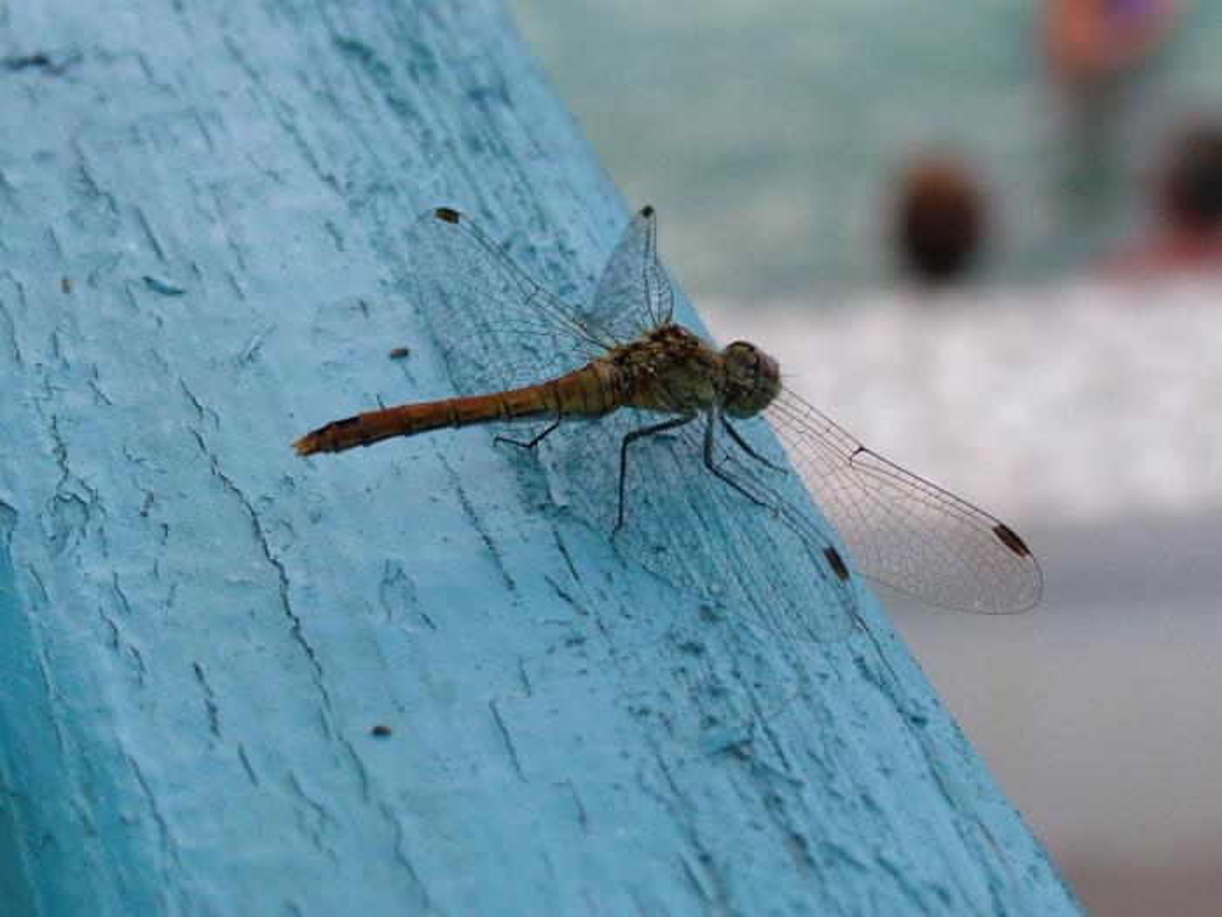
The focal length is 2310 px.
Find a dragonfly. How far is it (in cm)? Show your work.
Position in the image: (686, 442)
Endpoints: (414, 296), (1022, 610)
Size in pixels = sqrt((1022 - 414)^2 + (610 - 296)^2) = 684 px
Real size ≈ 4.9 cm
Depth = focal length * real size / size in pixels = 2310 * 4.9 / 684 = 16.5 cm
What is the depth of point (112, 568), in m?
0.127
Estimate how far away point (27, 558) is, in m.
0.127
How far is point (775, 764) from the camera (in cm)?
11.9
